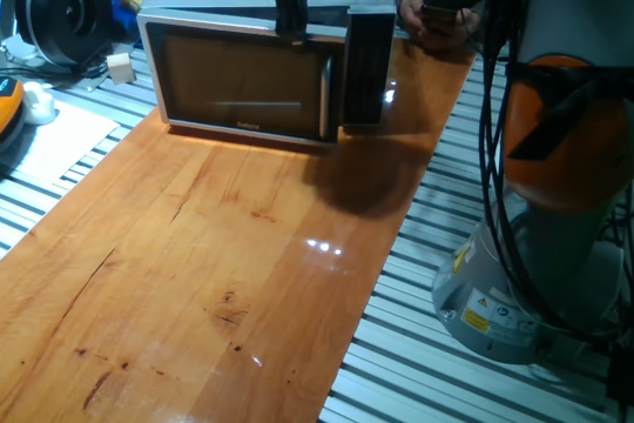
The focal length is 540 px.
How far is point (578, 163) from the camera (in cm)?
48.4
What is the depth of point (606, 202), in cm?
50.2
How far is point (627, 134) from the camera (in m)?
0.470
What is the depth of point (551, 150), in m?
0.492
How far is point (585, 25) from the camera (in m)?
0.450
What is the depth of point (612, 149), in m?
0.474
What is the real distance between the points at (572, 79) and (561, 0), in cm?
6.7
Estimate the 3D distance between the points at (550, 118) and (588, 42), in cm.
6.8
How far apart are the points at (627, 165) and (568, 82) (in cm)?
9.3
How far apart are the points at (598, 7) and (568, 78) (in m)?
0.058
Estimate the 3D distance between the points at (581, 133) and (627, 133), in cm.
3.7
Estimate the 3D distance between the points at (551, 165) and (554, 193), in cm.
2.8
